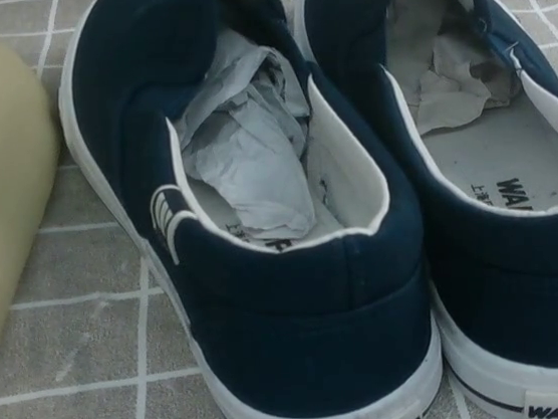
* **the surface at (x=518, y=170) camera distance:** 0.270 m.
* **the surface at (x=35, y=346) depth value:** 0.309 m.
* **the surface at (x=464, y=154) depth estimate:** 0.285 m.
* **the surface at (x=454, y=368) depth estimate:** 0.259 m.
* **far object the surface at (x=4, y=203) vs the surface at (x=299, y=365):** The surface at (x=4, y=203).
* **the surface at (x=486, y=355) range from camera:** 0.242 m.
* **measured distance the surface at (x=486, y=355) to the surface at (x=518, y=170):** 0.061 m.
